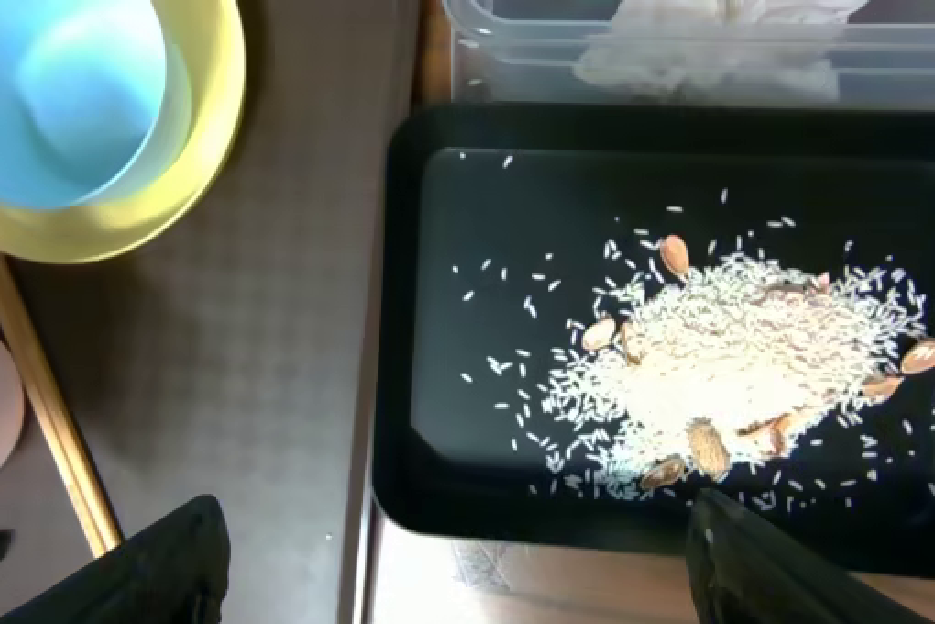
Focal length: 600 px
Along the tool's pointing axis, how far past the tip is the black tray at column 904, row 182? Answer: 203 mm.
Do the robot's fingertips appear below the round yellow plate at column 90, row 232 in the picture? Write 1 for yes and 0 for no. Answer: 1.
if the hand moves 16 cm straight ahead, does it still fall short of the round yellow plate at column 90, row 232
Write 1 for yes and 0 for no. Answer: 1
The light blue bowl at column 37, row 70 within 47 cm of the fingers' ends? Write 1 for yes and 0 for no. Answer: 1
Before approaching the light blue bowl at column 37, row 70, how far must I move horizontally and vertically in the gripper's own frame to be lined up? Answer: Left by 210 mm; up by 66 mm.
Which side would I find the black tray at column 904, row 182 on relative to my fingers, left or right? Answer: Right.
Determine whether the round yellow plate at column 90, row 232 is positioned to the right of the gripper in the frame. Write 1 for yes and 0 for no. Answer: 0
